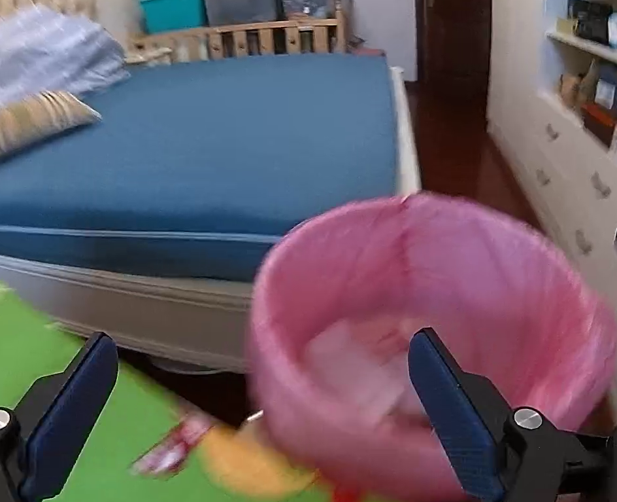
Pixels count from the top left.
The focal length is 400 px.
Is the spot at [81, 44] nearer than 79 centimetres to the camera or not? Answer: nope
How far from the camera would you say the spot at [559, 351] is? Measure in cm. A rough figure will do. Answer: Somewhere near 22 centimetres.
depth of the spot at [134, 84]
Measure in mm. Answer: I'd estimate 1627 millimetres.
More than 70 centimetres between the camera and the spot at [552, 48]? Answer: yep
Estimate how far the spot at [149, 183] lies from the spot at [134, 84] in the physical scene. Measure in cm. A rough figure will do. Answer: Roughly 120 centimetres in a straight line.
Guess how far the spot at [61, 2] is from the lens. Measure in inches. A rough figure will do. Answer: I'd say 73 inches.
